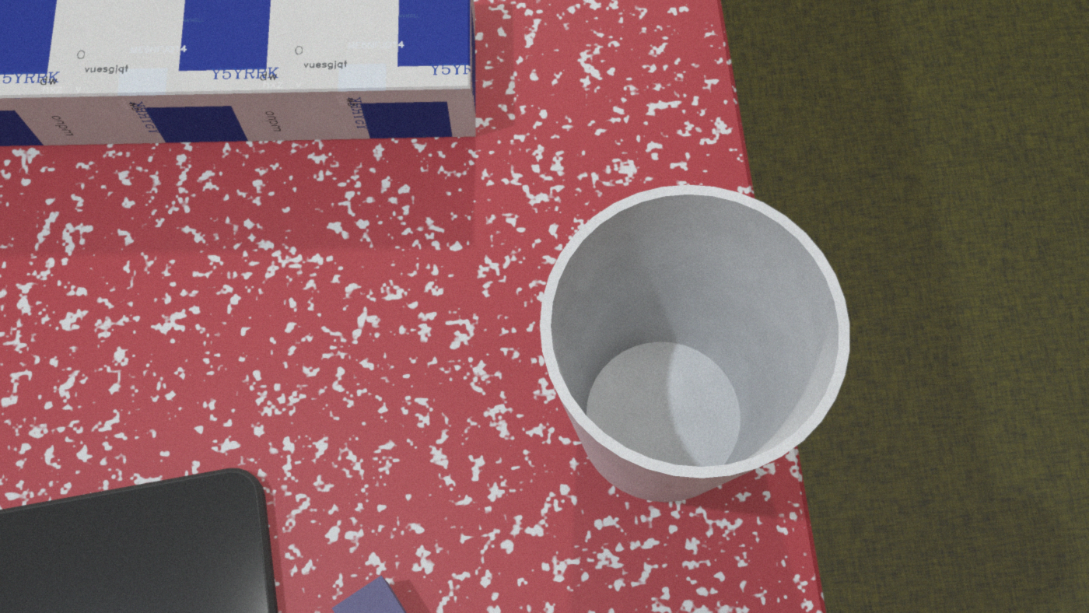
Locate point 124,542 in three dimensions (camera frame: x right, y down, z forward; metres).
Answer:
(-0.141, 0.079, 0.410)

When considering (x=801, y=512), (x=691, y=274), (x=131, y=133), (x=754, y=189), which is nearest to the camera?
(x=691, y=274)

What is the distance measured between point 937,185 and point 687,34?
1085 millimetres

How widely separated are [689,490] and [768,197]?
3.765 ft

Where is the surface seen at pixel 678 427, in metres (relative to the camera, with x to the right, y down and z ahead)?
(0.047, 0.042, 0.428)

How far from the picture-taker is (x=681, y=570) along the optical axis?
415 millimetres

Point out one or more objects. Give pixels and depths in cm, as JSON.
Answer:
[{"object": "cup", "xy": [692, 338], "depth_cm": 43.2}]

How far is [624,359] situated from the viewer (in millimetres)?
436

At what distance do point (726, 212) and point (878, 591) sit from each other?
1.06 meters

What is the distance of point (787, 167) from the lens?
1.49 meters

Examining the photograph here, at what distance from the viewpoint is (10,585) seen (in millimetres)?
406

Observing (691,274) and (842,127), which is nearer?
(691,274)

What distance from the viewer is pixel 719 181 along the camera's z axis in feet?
1.52

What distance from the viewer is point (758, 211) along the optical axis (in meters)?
0.35

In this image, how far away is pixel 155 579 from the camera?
406 millimetres

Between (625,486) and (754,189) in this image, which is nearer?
(625,486)

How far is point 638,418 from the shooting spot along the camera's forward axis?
1.407 ft

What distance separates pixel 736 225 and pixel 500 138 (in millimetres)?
138
